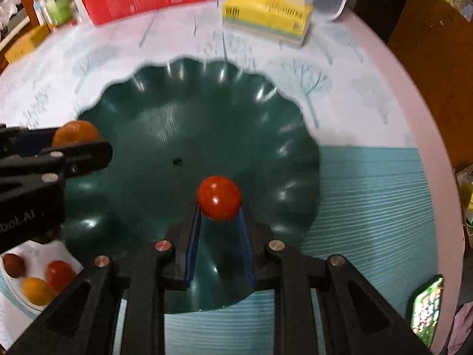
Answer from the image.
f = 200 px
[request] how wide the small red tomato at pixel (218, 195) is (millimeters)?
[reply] 24 mm, roughly.
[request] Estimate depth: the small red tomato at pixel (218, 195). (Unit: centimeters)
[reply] Depth: 10.7 cm.
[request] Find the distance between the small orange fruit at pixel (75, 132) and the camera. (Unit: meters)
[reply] Its depth is about 0.109 m.
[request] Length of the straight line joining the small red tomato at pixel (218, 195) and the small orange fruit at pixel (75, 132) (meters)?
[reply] That's roughly 0.100 m.
